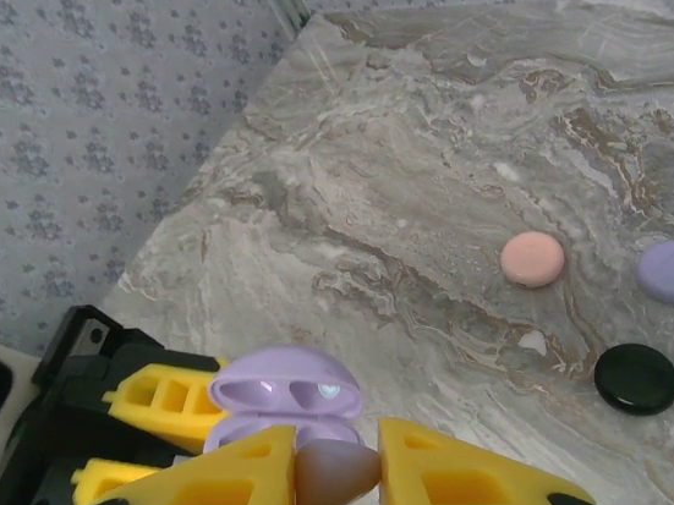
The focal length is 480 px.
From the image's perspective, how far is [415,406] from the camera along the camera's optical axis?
390 mm

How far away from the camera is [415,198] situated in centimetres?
50.5

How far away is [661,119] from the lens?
0.432m

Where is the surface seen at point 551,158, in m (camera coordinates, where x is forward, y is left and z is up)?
(0.460, -0.205, 0.090)

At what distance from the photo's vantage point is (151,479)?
68mm

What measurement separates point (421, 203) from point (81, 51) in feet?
1.573

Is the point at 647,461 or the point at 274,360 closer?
the point at 274,360

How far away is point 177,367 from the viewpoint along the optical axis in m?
0.164

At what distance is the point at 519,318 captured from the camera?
1.285ft

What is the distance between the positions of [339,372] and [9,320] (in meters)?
0.652

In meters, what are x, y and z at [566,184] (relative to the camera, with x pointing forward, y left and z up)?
(0.438, -0.210, 0.063)

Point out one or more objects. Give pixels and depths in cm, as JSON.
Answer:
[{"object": "black disc", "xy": [636, 378], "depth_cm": 31.7}, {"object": "pink disc", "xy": [532, 259], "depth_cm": 39.4}]

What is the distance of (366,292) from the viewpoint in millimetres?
469

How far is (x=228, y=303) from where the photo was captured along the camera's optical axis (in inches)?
21.34

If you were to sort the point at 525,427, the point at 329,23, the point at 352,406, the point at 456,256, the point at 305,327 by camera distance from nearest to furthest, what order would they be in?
the point at 352,406, the point at 525,427, the point at 456,256, the point at 305,327, the point at 329,23

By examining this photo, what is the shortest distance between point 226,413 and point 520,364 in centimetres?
28.6

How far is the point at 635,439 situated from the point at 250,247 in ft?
1.381

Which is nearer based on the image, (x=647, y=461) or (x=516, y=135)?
(x=647, y=461)
